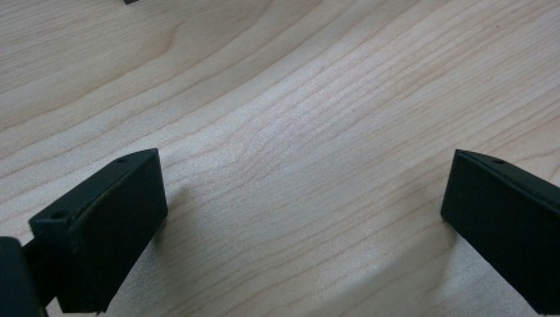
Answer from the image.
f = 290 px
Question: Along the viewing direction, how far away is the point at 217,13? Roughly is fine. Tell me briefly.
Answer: In this image, the depth of the point at 217,13 is roughly 0.16 m.

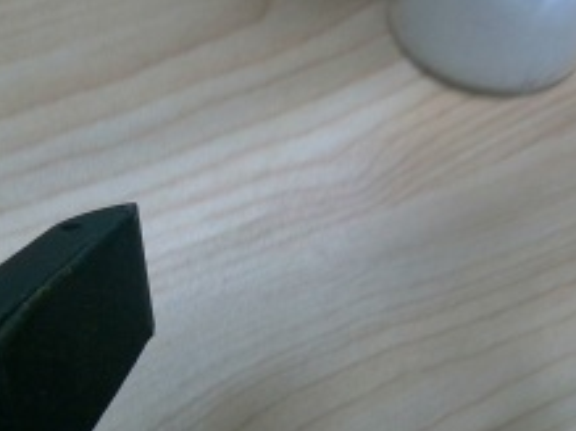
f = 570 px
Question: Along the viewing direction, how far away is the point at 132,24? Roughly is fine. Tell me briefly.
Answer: In this image, the depth of the point at 132,24 is roughly 0.20 m.

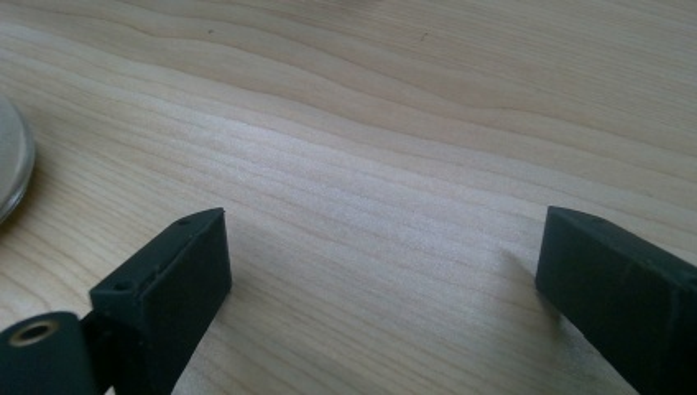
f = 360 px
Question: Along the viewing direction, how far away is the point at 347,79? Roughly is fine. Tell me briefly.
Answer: In this image, the depth of the point at 347,79 is roughly 0.17 m.

